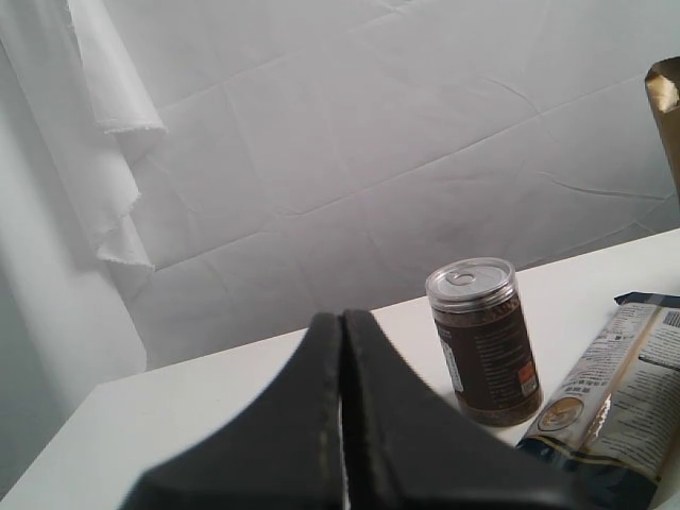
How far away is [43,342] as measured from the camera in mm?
680

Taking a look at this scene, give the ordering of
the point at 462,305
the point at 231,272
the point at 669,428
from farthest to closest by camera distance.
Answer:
the point at 231,272 → the point at 462,305 → the point at 669,428

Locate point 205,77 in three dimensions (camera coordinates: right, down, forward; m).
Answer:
(-0.169, -0.197, 0.670)

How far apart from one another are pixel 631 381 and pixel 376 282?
0.48 m

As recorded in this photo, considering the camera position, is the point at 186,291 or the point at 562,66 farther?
the point at 186,291

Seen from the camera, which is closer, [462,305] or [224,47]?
[462,305]

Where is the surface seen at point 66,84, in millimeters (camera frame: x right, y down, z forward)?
(-326, -177, 635)

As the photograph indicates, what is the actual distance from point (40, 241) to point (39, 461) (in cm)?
27.7

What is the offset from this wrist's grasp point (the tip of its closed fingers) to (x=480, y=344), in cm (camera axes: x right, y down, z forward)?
(8.4, 3.6, 19.7)

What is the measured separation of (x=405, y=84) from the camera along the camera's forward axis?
0.67 meters

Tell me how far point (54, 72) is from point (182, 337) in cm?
39.7

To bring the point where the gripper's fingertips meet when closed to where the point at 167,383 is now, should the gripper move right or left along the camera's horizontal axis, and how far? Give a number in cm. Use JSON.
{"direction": "left", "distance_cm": 19.1}

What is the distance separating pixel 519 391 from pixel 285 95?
1.577 feet

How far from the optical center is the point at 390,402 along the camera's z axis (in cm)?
7.7

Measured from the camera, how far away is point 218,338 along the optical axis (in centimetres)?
79.4

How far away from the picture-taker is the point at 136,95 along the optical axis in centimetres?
64.8

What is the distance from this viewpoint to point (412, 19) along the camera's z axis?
64.8 centimetres

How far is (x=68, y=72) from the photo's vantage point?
24.85 inches

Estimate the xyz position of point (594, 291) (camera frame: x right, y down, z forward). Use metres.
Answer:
(0.210, 0.049, 0.432)

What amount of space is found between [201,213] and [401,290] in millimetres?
307

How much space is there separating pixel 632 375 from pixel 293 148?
1.638 ft

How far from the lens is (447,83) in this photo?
674 millimetres

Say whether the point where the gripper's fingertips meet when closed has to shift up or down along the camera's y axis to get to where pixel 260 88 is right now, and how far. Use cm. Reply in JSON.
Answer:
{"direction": "up", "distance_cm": 21.6}

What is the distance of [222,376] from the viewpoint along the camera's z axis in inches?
21.70

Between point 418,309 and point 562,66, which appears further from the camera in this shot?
point 562,66

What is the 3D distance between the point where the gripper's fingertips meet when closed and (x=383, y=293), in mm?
654

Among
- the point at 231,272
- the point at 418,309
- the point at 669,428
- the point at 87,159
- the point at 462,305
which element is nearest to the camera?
the point at 669,428
